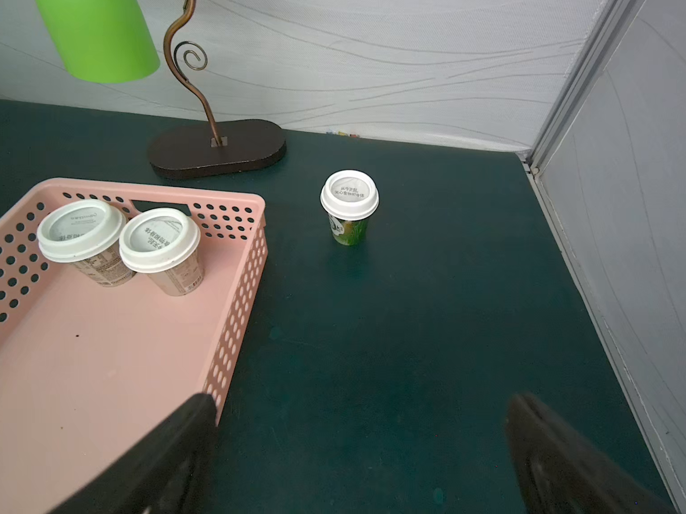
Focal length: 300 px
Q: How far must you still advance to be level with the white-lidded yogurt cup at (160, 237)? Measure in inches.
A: About 8.7 inches
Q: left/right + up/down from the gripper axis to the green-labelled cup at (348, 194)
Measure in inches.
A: Left 0.5 inches and down 1.3 inches
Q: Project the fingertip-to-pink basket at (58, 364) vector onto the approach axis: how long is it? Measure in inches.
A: About 6.0 inches
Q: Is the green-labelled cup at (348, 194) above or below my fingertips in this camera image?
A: Above
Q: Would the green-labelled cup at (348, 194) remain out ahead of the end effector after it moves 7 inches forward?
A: Yes
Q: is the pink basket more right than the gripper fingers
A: No
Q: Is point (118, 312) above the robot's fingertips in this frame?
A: Yes
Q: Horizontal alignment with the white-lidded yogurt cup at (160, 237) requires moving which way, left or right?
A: Left
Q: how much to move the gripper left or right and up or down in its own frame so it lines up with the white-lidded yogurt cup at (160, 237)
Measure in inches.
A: Left 8.2 inches and down 2.0 inches
